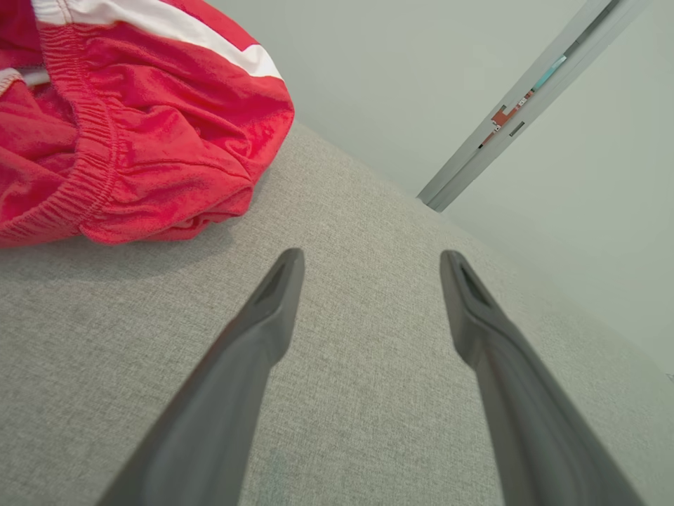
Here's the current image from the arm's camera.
The camera is separated from the surface at <347, 370> by 0.229 m.
The camera depth at the surface at <295, 270> is 0.097 m.
Out of the surface at <656, 259> and the surface at <102, 434>, the one further from the camera is the surface at <656, 259>.
The distance from the camera to the surface at <115, 199> is 0.166 m.
The surface at <115, 199> and the surface at <347, 370> are 0.164 m apart.
Between the surface at <102, 434> and the surface at <576, 223>, the distance is 0.906 m.
From where the picture was taken, the surface at <576, 223> is about 0.757 m away.
Going straight from the surface at <29, 329> to the surface at <656, 259> covers 1.104 m.
